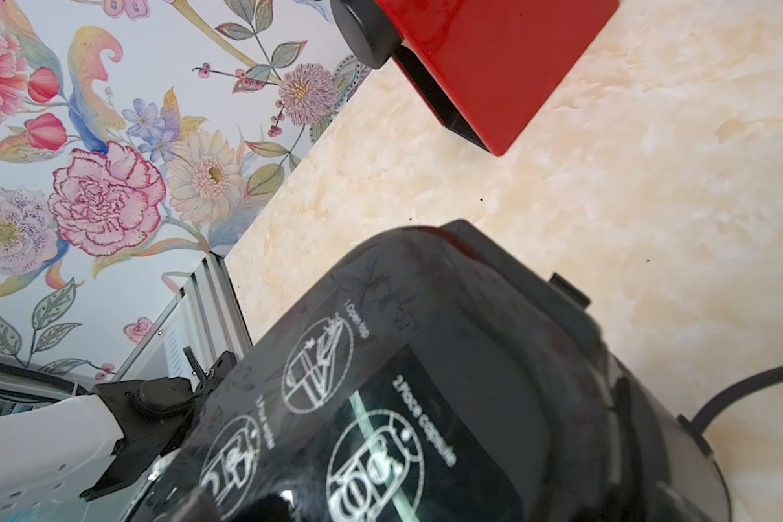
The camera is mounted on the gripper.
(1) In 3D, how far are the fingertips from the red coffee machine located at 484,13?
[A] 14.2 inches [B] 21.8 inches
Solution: A
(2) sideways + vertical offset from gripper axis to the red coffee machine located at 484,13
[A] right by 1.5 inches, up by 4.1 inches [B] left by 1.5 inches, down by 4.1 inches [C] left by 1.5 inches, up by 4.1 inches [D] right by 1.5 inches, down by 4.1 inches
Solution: A
